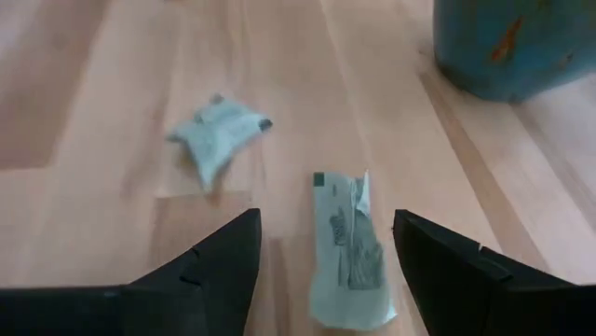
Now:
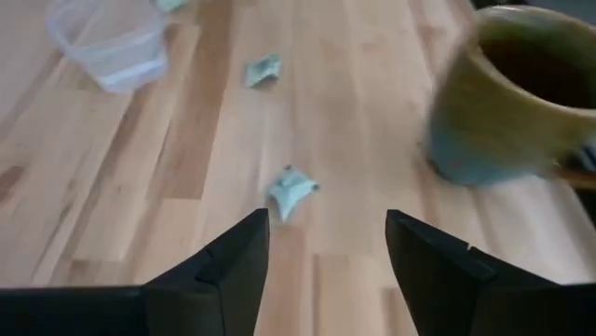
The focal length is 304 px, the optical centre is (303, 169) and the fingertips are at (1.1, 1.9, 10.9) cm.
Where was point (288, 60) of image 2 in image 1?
out of view
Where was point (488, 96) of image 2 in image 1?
out of view
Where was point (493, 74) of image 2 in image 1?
out of view
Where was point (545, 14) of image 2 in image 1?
out of view
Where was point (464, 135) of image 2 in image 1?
out of view
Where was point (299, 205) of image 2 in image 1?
[239, 152]
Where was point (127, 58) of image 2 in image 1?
out of view
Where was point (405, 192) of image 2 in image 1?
[415, 118]
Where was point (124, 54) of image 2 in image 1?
out of view
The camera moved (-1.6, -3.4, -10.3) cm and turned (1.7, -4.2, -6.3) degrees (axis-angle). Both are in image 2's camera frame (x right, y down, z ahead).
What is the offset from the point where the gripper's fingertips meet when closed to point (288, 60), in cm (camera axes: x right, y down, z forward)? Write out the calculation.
In image 1: out of view, so can't triangulate
Depth by eye: about 33.7 cm
Right of the camera = (x - centre x) * depth / focal length = (288 - 303) * 33.7 / 304 = -1.7 cm
Down from the camera = (y - centre y) * depth / focal length = (60 - 169) * 33.7 / 304 = -12.1 cm
Offset = (right, down, depth) - fingertips = (-1.7, -12.1, 33.7) - (1.1, 1.9, 10.9) = (-2.8, -14.0, 22.8) cm
Is that point where the fingertips would close? no
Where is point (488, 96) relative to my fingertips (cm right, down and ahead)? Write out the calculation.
In image 1: out of view, so can't triangulate
Depth by eye: about 17.7 cm
Right of the camera = (x - centre x) * depth / focal length = (488 - 303) * 17.7 / 304 = 10.8 cm
Down from the camera = (y - centre y) * depth / focal length = (96 - 169) * 17.7 / 304 = -4.3 cm
Offset = (right, down, depth) - fingertips = (10.8, -4.3, 17.7) - (1.1, 1.9, 10.9) = (9.7, -6.2, 6.8) cm
Is that point where the fingertips would close? no
